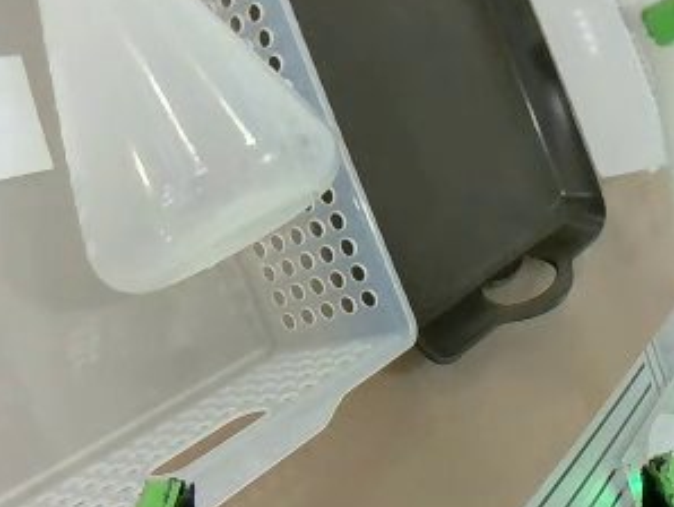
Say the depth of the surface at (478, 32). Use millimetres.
592 millimetres
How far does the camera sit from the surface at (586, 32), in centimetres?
65.6 centimetres
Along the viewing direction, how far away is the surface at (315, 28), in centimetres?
45.8 centimetres
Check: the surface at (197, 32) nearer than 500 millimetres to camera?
yes
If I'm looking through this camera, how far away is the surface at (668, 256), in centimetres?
78.7 centimetres
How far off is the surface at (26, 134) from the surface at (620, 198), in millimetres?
567 millimetres
